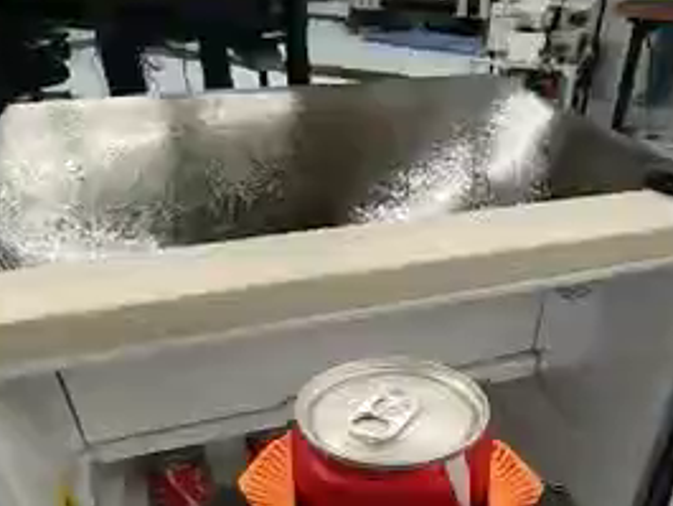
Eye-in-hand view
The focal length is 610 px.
(1) At what distance from the camera does pixel <438, 288> appear?
(A) 30.6 cm
(B) 45.8 cm
(C) 20.4 cm
(D) 68.6 cm
Solution: (A)
(2) Looking at this photo, what's the depth of pixel <135, 469>?
(A) 11.8 cm
(B) 25.3 cm
(C) 54.1 cm
Solution: (C)
(3) Pixel <580, 39> — depth?
(A) 308.1 cm
(B) 141.3 cm
(C) 671.9 cm
(D) 1465.0 cm
Solution: (A)
